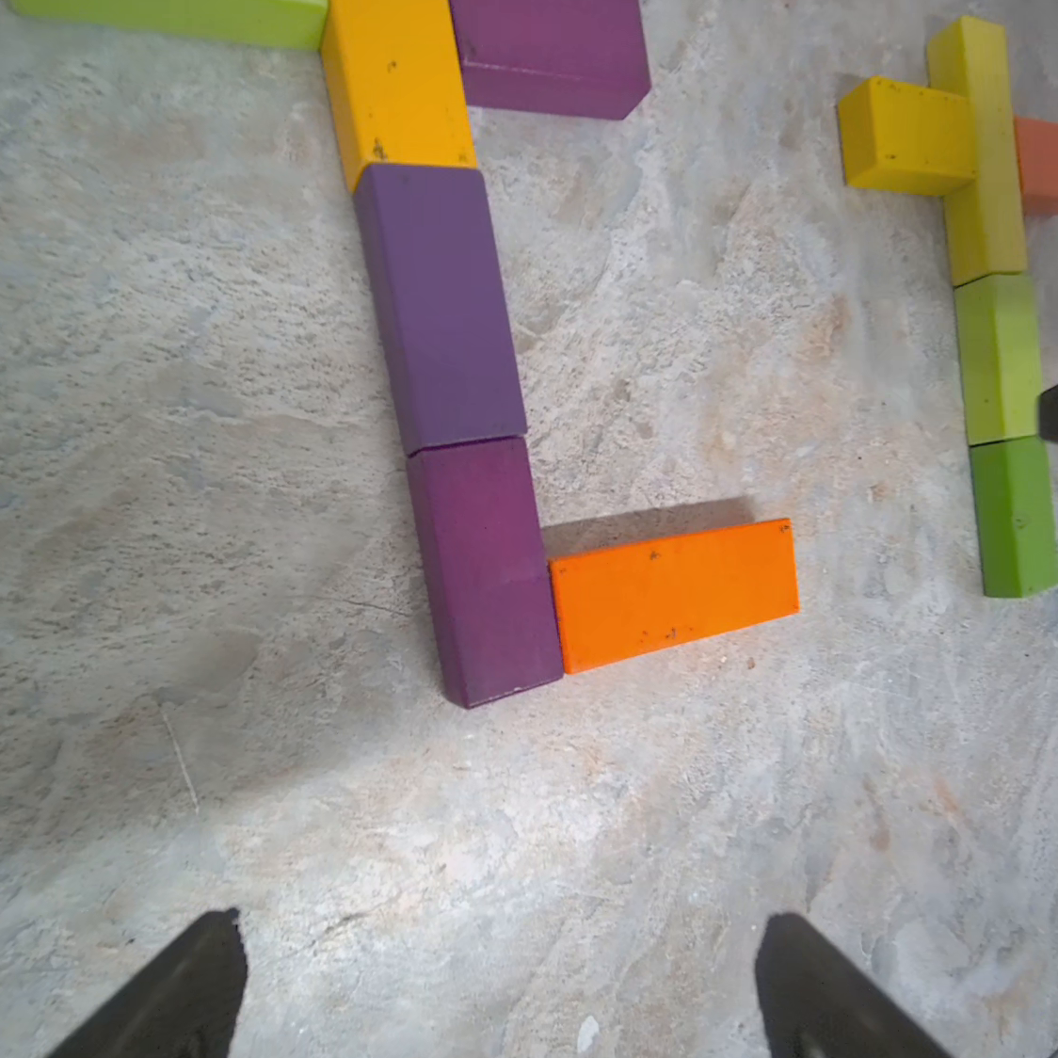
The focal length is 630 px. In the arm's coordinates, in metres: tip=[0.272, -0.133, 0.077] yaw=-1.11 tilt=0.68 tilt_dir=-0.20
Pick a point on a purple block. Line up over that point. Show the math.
Purple block: pixel (471, 484)
Going straight down, the gripper lands at: (387, 812)
Offset right in the image ≈ 0.015 m
Offset up in the image ≈ 0.073 m
Image right, in the arm's axes = (cos(yaw), sin(yaw)) = (cos(-1.11), sin(-1.11)) = (0.445, -0.896)
Image up, in the arm's axes = (-sin(yaw), cos(yaw)) = (0.896, 0.445)
Move = offset right · image right + offset up · image up = 0.015 · (0.445, -0.896) + 0.073 · (0.896, 0.445) = (0.072, 0.019) m
New position = tip + move = (0.272, -0.133) + (0.072, 0.019) = (0.344, -0.114) m
Length of the move = √(0.072² + 0.019²) = 0.074 m
Already lined up (within 0.02 m)? 0.074 ≥ 0.02, so no
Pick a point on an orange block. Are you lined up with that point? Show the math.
Orange block: pixel (647, 598)
Going straight down, the gripper lands at: (387, 812)
Offset right in the image ≈ 0.066 m
Offset up in the image ≈ 0.048 m
Image right, in the arm's axes = (cos(yaw), sin(yaw)) = (cos(-1.11), sin(-1.11)) = (0.445, -0.896)
Image up, in the arm's axes = (-sin(yaw), cos(yaw)) = (0.896, 0.445)
Move = offset right · image right + offset up · image up = 0.066 · (0.445, -0.896) + 0.048 · (0.896, 0.445) = (0.072, -0.038) m
New position = tip + move = (0.272, -0.133) + (0.072, -0.038) = (0.344, -0.171) m
Length of the move = √(0.072² + (-0.038)²) = 0.081 m
Lined up (within 0.02 m)? 0.081 ≥ 0.02, so no
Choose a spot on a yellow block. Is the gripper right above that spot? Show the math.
Yellow block: pixel (390, 33)
Going straight down, the gripper lands at: (387, 812)
Offset right in the image ≈ -0.007 m
Offset up in the image ≈ 0.164 m
Image right, in the arm's axes = (cos(yaw), sin(yaw)) = (cos(-1.11), sin(-1.11)) = (0.445, -0.896)
Image up, in the arm's axes = (-sin(yaw), cos(yaw)) = (0.896, 0.445)
Move = offset right · image right + offset up · image up = -0.007 · (0.445, -0.896) + 0.164 · (0.896, 0.445) = (0.144, 0.079) m
New position = tip + move = (0.272, -0.133) + (0.144, 0.079) = (0.416, -0.054) m
Length of the move = √(0.144² + 0.079²) = 0.164 m
Lined up (within 0.02 m)? 0.164 ≥ 0.02, so no
